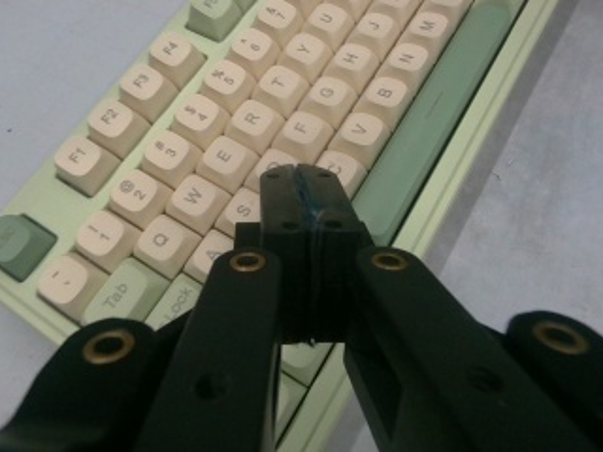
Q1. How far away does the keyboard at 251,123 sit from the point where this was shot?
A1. Seen from the camera, the keyboard at 251,123 lies at a depth of 152 mm.

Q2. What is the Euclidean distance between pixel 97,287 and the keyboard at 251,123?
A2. Pixel 97,287 and the keyboard at 251,123 sit about 79 mm from each other.

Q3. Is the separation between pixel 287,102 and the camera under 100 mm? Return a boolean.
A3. False

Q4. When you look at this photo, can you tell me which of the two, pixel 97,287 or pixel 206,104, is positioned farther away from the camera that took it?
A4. Of pixel 97,287 and pixel 206,104, the one with the larger depth is pixel 206,104.

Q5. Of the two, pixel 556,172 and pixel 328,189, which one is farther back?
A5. Between pixel 328,189 and pixel 556,172, the one that lies farther from the camera is pixel 556,172.

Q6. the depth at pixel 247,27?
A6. The distance between the camera and pixel 247,27 comes out to 173 mm.

